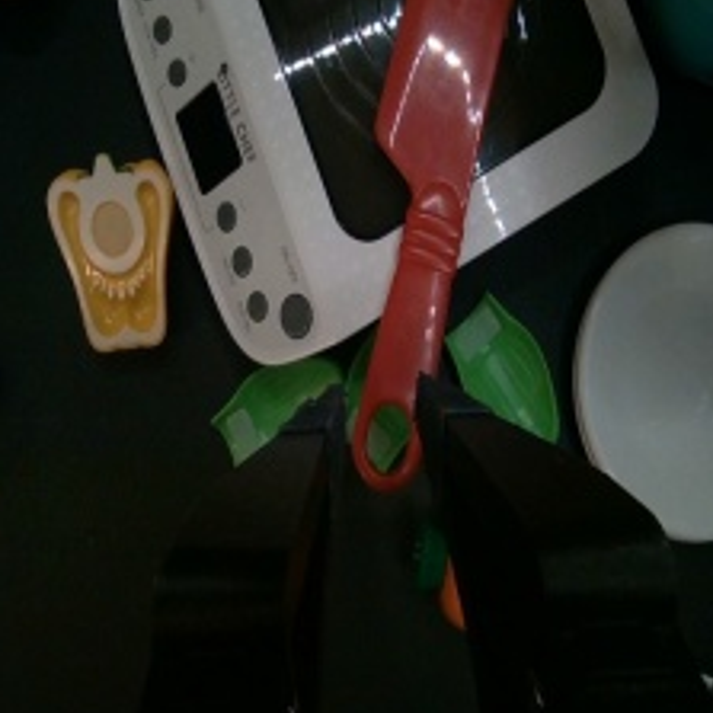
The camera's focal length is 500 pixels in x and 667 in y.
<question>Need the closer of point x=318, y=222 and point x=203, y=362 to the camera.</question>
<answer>Point x=318, y=222</answer>
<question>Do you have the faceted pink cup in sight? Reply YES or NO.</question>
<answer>NO</answer>
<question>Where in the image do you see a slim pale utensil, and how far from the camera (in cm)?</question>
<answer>This photo doesn't show any slim pale utensil.</answer>
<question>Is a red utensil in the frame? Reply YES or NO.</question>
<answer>YES</answer>
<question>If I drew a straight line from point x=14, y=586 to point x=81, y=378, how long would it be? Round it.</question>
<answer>7cm</answer>
